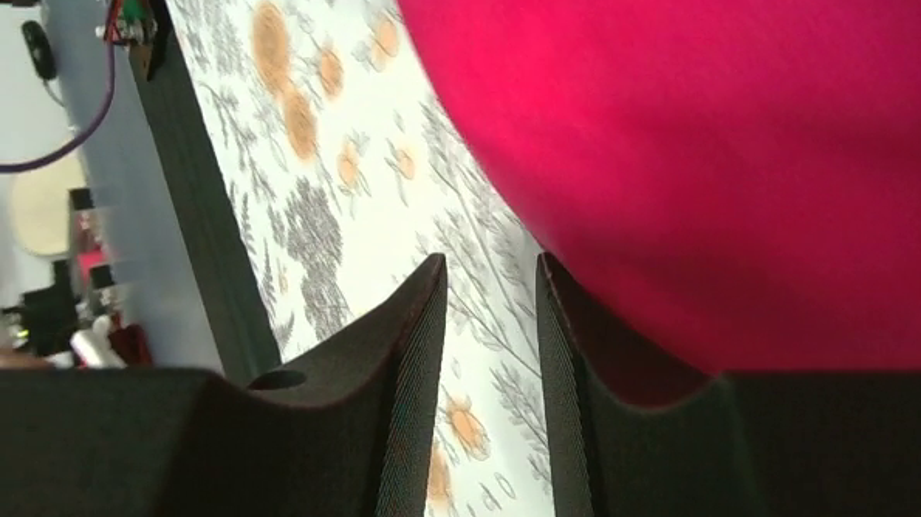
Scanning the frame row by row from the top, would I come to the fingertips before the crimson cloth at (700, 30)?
No.
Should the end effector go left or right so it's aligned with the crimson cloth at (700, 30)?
Easy: right.
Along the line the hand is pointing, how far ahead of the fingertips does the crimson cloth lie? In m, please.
0.010 m in the pointing direction.
